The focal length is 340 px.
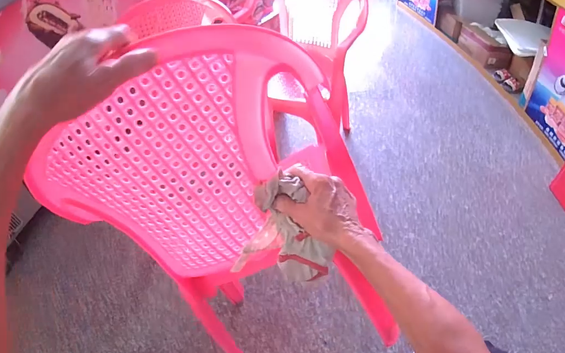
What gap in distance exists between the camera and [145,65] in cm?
25.0

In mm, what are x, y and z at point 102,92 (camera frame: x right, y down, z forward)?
(-133, -66, 223)

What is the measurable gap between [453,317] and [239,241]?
29.0 cm

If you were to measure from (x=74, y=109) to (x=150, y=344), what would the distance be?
84.8cm

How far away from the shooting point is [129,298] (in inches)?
36.31

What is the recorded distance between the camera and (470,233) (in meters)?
0.99

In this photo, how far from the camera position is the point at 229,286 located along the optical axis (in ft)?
2.90

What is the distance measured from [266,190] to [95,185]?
0.702ft

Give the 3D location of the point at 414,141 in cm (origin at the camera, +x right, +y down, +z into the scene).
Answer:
(53.0, -14.9, 129.3)

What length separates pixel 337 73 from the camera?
35.49 inches

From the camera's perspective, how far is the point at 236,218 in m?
0.43

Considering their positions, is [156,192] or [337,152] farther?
[337,152]

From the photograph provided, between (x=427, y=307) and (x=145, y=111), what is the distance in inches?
13.52

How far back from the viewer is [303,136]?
1.39 m

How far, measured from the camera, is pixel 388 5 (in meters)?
2.49

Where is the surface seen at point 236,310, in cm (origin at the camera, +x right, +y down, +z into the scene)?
(-13.0, 37.5, 89.5)

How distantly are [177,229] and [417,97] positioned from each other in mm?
1391

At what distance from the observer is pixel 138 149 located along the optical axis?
338 mm

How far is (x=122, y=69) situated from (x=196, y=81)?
96 millimetres
